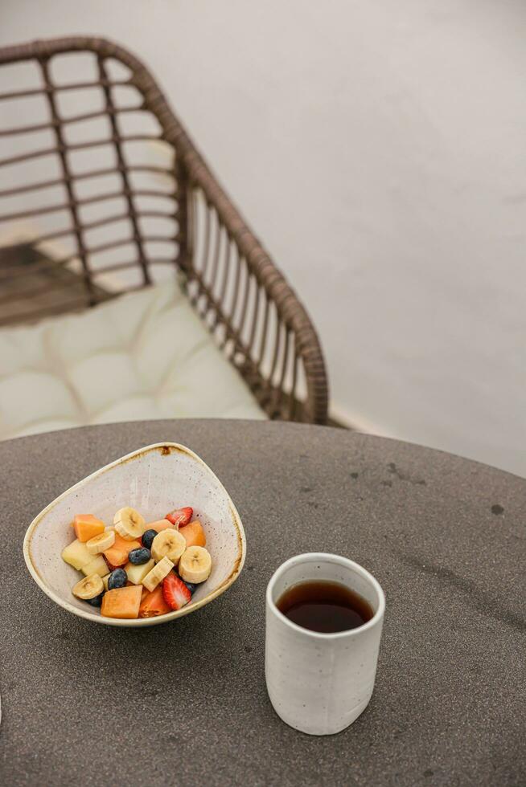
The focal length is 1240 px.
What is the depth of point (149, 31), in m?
2.030
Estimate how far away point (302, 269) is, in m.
1.946
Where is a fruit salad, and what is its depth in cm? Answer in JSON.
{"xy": [137, 562], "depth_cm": 91.6}
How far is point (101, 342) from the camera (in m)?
1.581
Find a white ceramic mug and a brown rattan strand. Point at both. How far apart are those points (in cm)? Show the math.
White ceramic mug: at (321, 658), depth ≈ 79.9 cm
Brown rattan strand: at (123, 171), depth ≈ 165.0 cm
Offset in the image plane ≈ 51.6 cm
Depth offset = 165.0 − 79.9 = 85.1 cm
Straight-line distance = √(offset in the image plane² + depth offset²) = √(51.6² + 85.1²) = 99.5 cm
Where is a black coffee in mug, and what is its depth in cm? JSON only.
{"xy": [324, 607], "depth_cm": 85.2}
